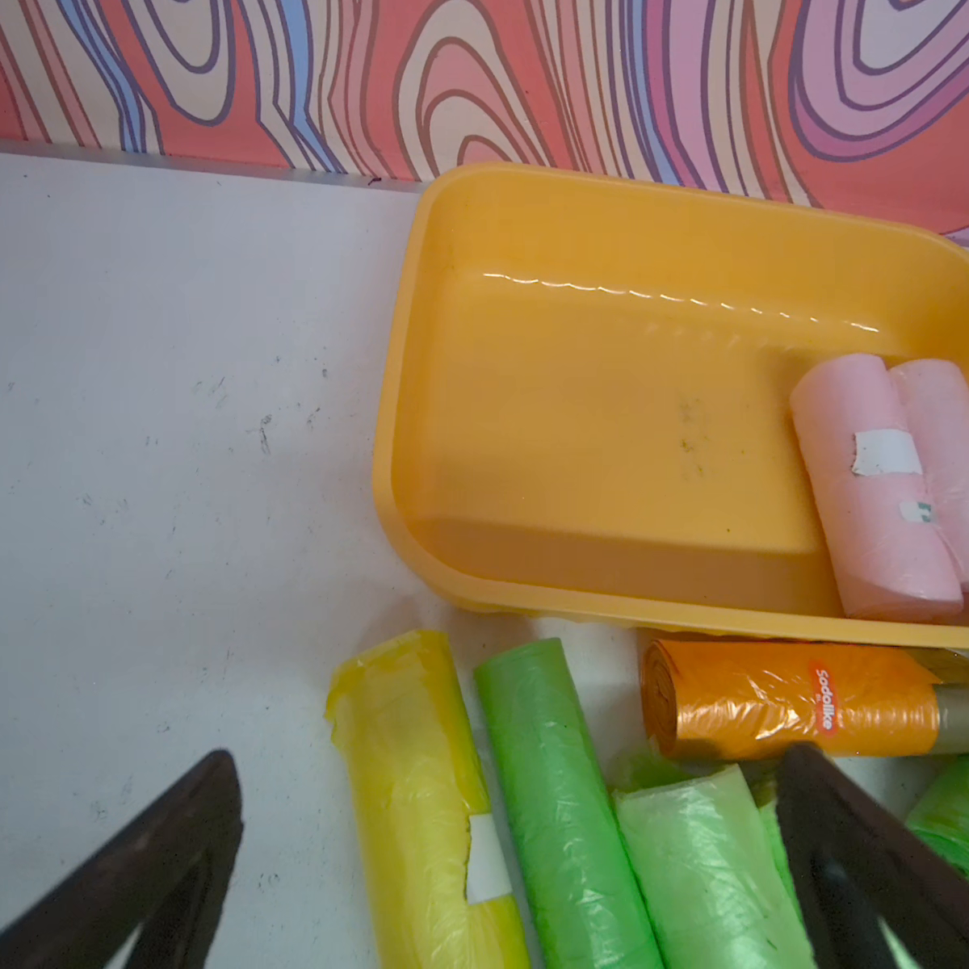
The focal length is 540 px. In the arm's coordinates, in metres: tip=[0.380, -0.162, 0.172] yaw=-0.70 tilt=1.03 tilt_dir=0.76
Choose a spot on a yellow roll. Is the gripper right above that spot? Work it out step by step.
Yellow roll: pixel (394, 698)
Where the gripper would land: (448, 808)
Error right in the picture: about -0.021 m
Error up in the picture: about 0.033 m
Picture right, in the arm's axes = (cos(yaw), sin(yaw)) = (cos(-0.70), sin(-0.70)) = (0.765, -0.644)
Picture up, in the arm's axes = (-sin(yaw), cos(yaw)) = (0.644, 0.765)
Move = error right * picture right + error up * picture up = -0.021 * (0.765, -0.644) + 0.033 * (0.644, 0.765) = (0.005, 0.039) m
Goal = tip + move = (0.380, -0.162) + (0.005, 0.039) = (0.385, -0.123) m
Distance to move = sqrt(0.005^2 + 0.039^2) = 0.039 m
Lined up (within 0.02 m)? 0.039 >= 0.02, so no
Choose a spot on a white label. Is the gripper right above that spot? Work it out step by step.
White label: pixel (883, 449)
Where the gripper would land: (448, 808)
Error right in the picture: about 0.220 m
Error up in the picture: about 0.152 m
Picture right, in the arm's axes = (cos(yaw), sin(yaw)) = (cos(-0.70), sin(-0.70)) = (0.765, -0.644)
Picture up, in the arm's axes = (-sin(yaw), cos(yaw)) = (0.644, 0.765)
Move = error right * picture right + error up * picture up = 0.220 * (0.765, -0.644) + 0.152 * (0.644, 0.765) = (0.266, -0.025) m
Goal = tip + move = (0.380, -0.162) + (0.266, -0.025) = (0.646, -0.187) m
Distance to move = sqrt(0.266^2 + (-0.025)^2) = 0.267 m
Lined up (within 0.02 m)? 0.267 >= 0.02, so no
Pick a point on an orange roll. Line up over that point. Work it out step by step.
Orange roll: pixel (738, 701)
Where the gripper would land: (448, 808)
Error right in the picture: about 0.118 m
Error up in the picture: about 0.035 m
Picture right, in the arm's axes = (cos(yaw), sin(yaw)) = (cos(-0.70), sin(-0.70)) = (0.765, -0.644)
Picture up, in the arm's axes = (-sin(yaw), cos(yaw)) = (0.644, 0.765)
Move = error right * picture right + error up * picture up = 0.118 * (0.765, -0.644) + 0.035 * (0.644, 0.765) = (0.113, -0.049) m
Goal = tip + move = (0.380, -0.162) + (0.113, -0.049) = (0.493, -0.211) m
Distance to move = sqrt(0.113^2 + (-0.049)^2) = 0.123 m
Lined up before moving (within 0.02 m)? 0.123 >= 0.02, so no
